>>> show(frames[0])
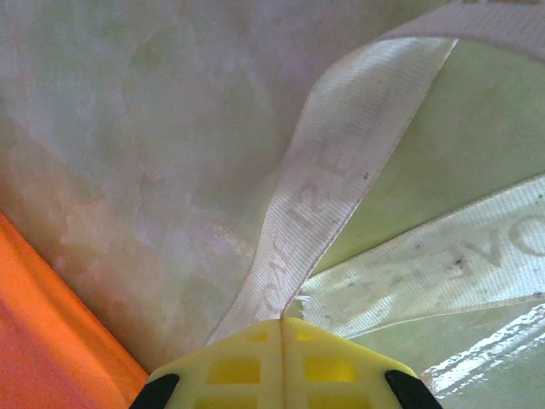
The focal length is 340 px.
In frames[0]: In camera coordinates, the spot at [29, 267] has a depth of 15 cm.
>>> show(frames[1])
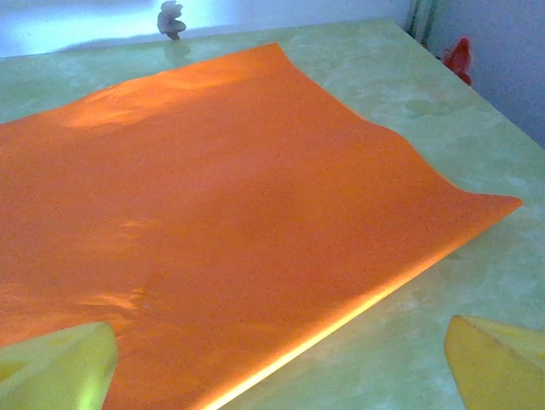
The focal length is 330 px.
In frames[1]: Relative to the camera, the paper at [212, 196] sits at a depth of 22 cm.
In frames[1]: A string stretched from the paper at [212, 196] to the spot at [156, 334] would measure 9 cm.
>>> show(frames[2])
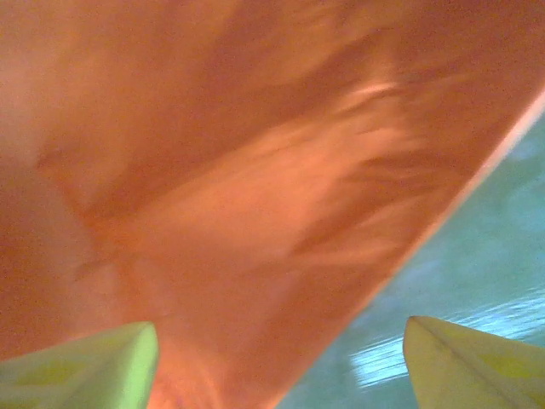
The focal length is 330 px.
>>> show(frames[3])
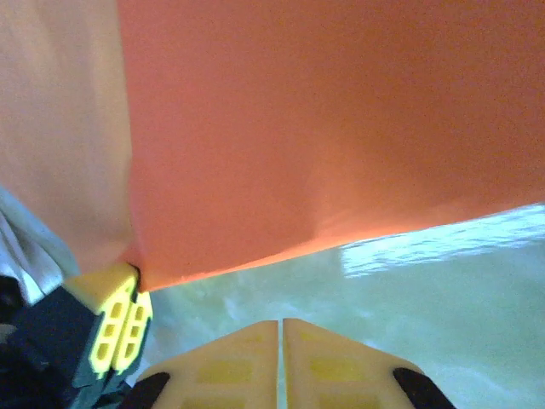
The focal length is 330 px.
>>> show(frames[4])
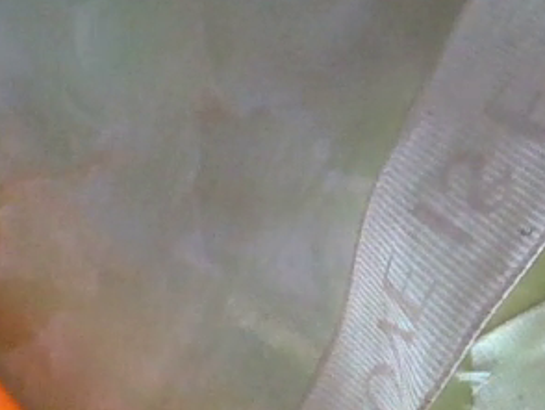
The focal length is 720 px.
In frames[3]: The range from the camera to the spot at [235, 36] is 13 cm.
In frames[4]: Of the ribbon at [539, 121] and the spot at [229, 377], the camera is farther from the spot at [229, 377].
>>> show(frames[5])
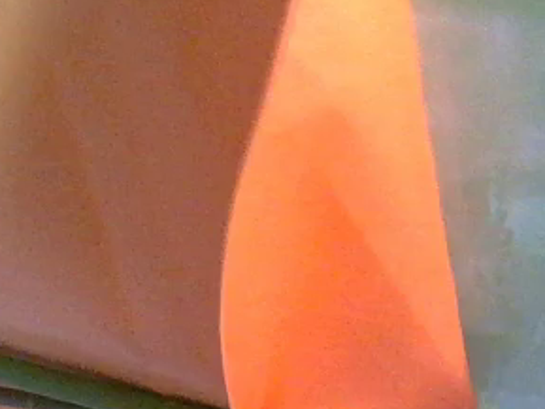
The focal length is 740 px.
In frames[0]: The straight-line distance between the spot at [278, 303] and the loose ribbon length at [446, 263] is 5 cm.
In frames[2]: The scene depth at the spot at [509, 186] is 16 cm.
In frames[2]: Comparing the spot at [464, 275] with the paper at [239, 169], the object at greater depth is the paper at [239, 169].
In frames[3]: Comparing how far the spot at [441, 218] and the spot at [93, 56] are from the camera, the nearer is the spot at [441, 218].
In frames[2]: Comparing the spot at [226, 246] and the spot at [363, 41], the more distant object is the spot at [226, 246].
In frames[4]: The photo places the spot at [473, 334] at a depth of 10 cm.
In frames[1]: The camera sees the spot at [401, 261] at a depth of 18 cm.
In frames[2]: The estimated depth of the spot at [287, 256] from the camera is 23 cm.
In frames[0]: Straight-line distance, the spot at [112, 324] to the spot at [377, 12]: 18 cm.
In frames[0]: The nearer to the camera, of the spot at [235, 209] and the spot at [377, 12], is the spot at [377, 12].
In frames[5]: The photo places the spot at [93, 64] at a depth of 8 cm.
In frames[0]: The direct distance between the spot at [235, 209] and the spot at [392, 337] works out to 6 cm.
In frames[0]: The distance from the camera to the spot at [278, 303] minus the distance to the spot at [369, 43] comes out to 4 cm.
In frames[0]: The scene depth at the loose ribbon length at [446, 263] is 9 cm.
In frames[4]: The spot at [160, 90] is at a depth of 12 cm.
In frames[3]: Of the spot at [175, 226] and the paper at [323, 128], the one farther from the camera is the spot at [175, 226].
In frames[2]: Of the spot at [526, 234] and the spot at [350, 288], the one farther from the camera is the spot at [350, 288].
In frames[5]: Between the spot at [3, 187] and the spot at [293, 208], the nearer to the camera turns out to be the spot at [293, 208].
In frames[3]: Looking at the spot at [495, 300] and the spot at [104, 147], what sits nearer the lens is the spot at [495, 300].
